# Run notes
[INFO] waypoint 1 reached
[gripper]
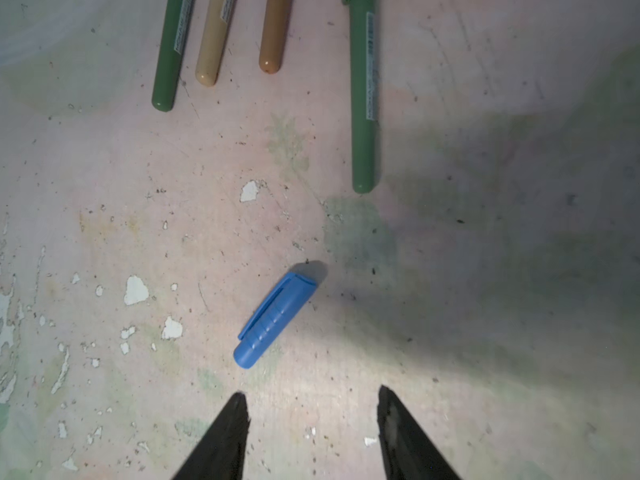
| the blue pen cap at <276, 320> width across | 0.018 meters |
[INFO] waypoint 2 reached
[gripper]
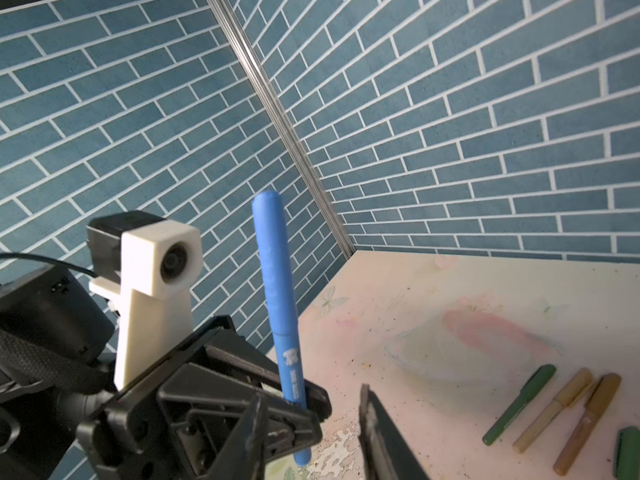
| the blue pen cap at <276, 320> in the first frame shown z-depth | 0.138 meters |
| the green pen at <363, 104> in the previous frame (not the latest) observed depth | 0.121 meters |
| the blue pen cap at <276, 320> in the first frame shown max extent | 0.058 meters |
